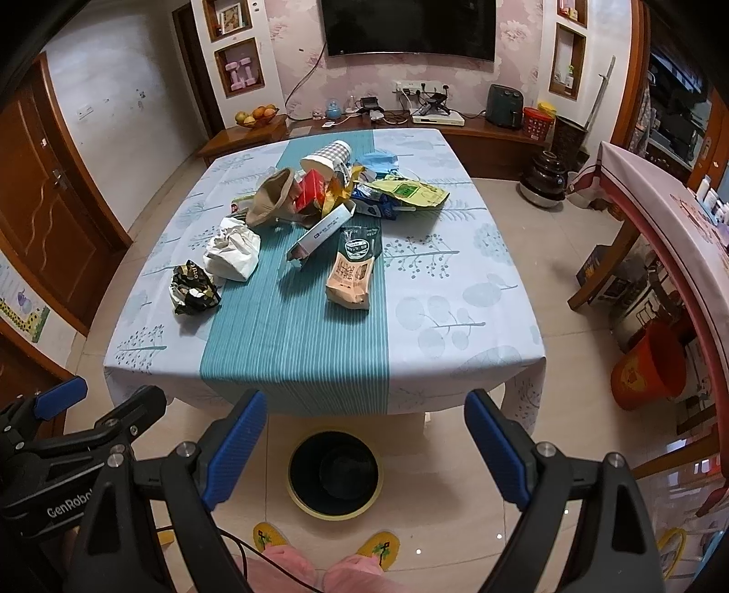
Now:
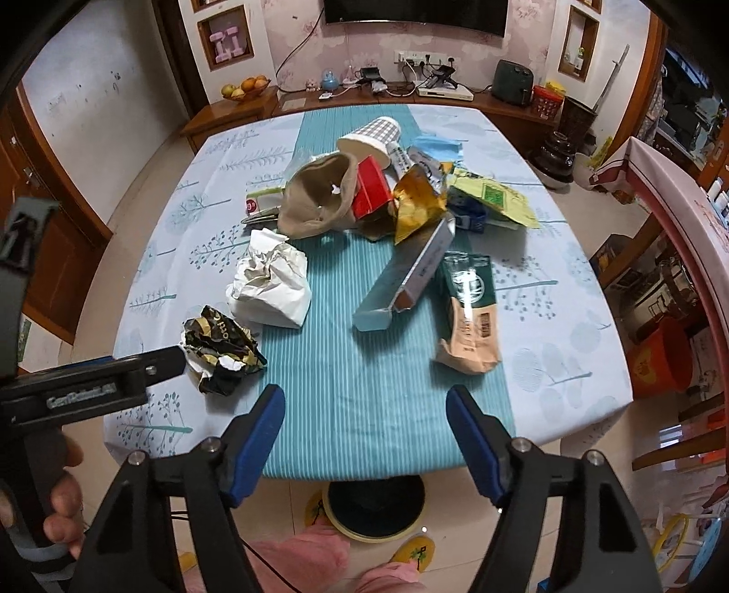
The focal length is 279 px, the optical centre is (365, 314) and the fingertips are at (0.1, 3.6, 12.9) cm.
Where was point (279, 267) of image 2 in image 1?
[235, 238]
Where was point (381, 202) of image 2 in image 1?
[311, 199]
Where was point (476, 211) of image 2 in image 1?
[388, 203]
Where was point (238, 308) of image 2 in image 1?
[209, 266]
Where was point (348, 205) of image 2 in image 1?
[283, 200]
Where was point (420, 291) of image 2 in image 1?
[313, 248]
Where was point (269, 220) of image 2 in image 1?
[243, 216]
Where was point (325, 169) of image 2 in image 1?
[279, 179]
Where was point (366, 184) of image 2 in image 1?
[305, 189]
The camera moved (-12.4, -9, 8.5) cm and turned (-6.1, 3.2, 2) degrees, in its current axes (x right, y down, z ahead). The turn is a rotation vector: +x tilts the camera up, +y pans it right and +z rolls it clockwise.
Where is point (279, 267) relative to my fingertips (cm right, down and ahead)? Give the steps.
Match in image 1: (235, 238)
Lens distortion: too large to triangulate
Depth ~ 23.0 cm
Right of the camera ~ -7.5 cm
Down from the camera ~ -4.1 cm
Offset = (right, down, depth) - fingertips = (-7.5, -4.1, 23.0) - (0.1, 3.6, 12.9) = (-7.6, -7.7, 10.1) cm
Between the fingers? no
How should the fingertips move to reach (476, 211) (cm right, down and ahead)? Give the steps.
Match in image 1: (388, 203)
Lens distortion: too large to triangulate
Depth ~ 27.8 cm
Right of the camera ~ 12.4 cm
Down from the camera ~ -11.4 cm
Offset = (right, down, depth) - fingertips = (12.4, -11.4, 27.8) - (0.1, 3.6, 12.9) = (12.3, -15.0, 14.9) cm
Between the fingers? no
